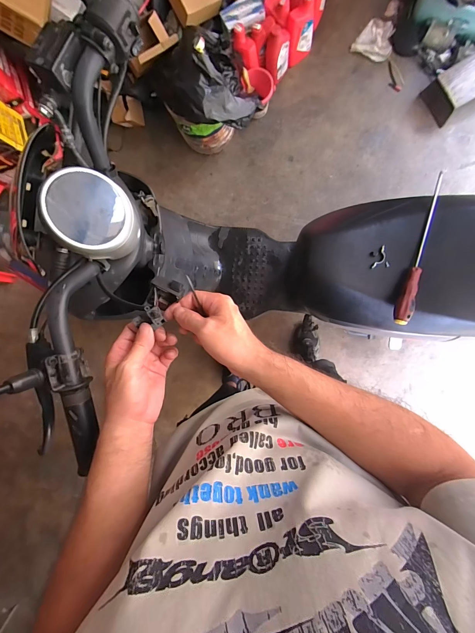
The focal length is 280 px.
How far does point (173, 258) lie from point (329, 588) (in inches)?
34.12

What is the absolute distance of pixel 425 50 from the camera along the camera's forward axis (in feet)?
4.54

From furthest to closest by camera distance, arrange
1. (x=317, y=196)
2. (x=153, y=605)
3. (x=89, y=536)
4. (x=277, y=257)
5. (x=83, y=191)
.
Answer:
(x=317, y=196)
(x=277, y=257)
(x=83, y=191)
(x=89, y=536)
(x=153, y=605)

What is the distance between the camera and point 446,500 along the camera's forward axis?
0.25 meters

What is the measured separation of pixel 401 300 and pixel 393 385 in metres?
1.08

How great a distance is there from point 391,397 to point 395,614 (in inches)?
59.84

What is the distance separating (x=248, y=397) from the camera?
1.424 ft

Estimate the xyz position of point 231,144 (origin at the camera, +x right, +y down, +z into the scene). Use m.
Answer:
(-0.033, -0.887, 1.468)

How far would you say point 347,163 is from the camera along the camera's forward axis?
1437mm

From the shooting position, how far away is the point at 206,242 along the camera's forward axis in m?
1.15

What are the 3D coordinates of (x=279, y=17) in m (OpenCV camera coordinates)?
(0.179, -1.287, 1.224)

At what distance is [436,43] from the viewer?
1.36 meters

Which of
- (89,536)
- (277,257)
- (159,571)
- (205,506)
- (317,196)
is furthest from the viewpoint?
(317,196)

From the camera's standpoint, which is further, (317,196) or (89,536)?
(317,196)

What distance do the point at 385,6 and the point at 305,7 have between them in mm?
518

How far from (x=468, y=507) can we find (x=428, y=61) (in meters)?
1.98

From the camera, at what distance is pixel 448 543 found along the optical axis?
0.664 feet

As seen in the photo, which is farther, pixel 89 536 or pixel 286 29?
pixel 286 29

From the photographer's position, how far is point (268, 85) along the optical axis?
1.30 meters

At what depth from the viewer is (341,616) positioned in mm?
157

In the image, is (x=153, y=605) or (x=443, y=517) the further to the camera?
(x=443, y=517)

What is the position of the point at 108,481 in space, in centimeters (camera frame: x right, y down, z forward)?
(-14.3, 18.2, 31.5)

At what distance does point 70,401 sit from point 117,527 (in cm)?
15.1
